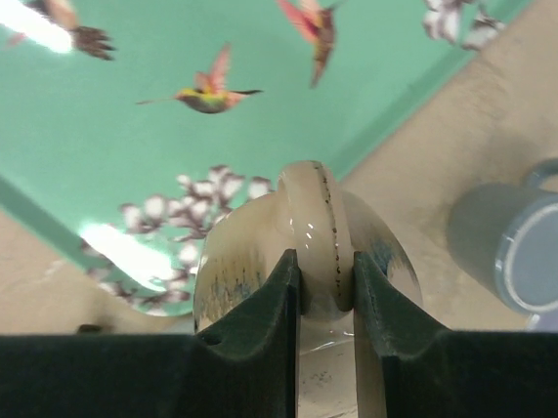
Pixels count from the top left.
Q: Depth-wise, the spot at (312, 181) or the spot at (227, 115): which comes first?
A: The spot at (312, 181).
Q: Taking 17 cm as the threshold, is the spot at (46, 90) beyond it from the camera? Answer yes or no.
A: Yes.
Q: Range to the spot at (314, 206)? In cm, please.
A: Around 13.1 cm.
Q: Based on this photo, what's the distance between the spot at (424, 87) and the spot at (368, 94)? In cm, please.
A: Around 4.7 cm.
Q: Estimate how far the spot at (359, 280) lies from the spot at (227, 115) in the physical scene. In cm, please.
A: Around 22.9 cm.
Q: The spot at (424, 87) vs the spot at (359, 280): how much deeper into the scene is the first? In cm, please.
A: Around 22.0 cm.
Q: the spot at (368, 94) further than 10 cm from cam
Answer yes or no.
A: Yes.
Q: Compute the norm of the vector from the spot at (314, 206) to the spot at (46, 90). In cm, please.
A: Around 23.9 cm.
